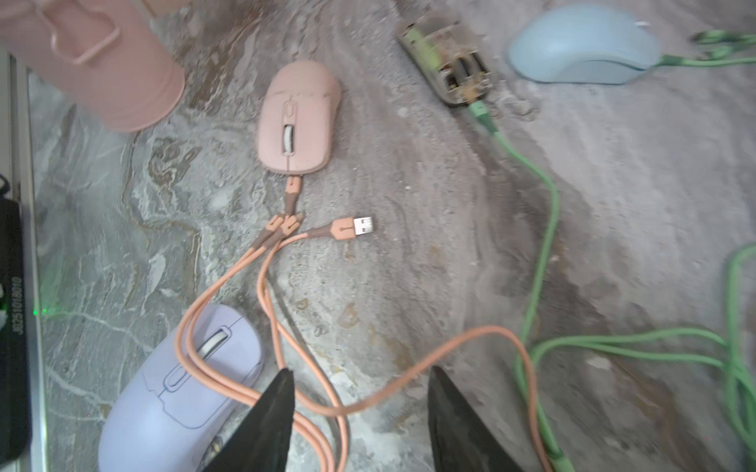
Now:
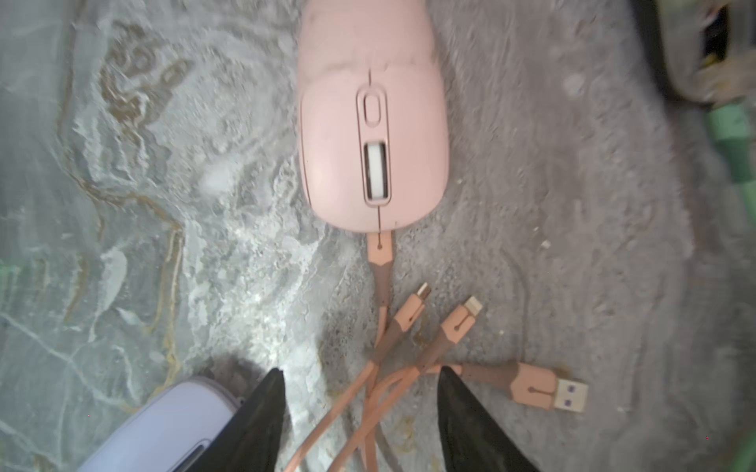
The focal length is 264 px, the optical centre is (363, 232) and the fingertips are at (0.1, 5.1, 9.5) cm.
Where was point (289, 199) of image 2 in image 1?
[262, 200]
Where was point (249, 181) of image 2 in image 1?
[238, 197]
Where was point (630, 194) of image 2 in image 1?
[445, 153]
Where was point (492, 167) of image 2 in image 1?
[370, 158]
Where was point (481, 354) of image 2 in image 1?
[386, 254]
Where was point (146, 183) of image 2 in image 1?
[176, 213]
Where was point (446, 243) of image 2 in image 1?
[353, 200]
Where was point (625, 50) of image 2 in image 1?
[423, 92]
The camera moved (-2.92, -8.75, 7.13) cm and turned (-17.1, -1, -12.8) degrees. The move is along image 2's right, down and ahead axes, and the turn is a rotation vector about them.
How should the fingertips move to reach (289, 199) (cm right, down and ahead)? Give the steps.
In image 1: (262, 200)
Lens distortion: small
Corrected for the turn = (262, 200) rotated by (17.1, 1, 12.8) degrees = (277, 91)
Parallax in y = 91 - 199 = -108 px
Pixels from centre = 91 - 232 = -141 px
Depth = (focal length * move down - pixels from centre * move ahead) / parallax = (264 * (-8.75) - (-141) * 7.13) / (-108) = (-2310 - (-1005.33)) / (-108) = -1304.67 / (-108) = 12.1 cm
Right of the camera = (x - centre x) * depth / focal length = (289 - 363) * 12.1 / 264 = -3.4 cm
Down from the camera = (y - centre y) * depth / focal length = (199 - 232) * 12.1 / 264 = -1.5 cm
From the fingertips = (right, down, depth) - fingertips = (-3.4, -1.5, 12.1) - (0.1, 5.1, 9.5) = (-3.5, -6.6, 2.6) cm
Would closing now pinch that exact spot? no
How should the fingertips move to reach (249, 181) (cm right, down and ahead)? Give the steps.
In image 1: (238, 197)
Lens distortion: small
Corrected for the turn = (238, 197) rotated by (17.1, 1, 12.8) degrees = (252, 82)
Parallax in y = 82 - 181 = -99 px
Pixels from centre = 82 - 232 = -150 px
Depth = (focal length * move down - pixels from centre * move ahead) / parallax = (264 * (-8.75) - (-150) * 7.13) / (-99) = (-2310 - (-1069.5)) / (-99) = -1240.5 / (-99) = 12.5 cm
Right of the camera ≈ -5.3 cm
Down from the camera ≈ -2.3 cm
From the fingertips = (right, down, depth) - fingertips = (-5.3, -2.3, 12.5) - (0.1, 5.1, 9.5) = (-5.4, -7.4, 3.0) cm
Would closing now pinch that exact spot? no
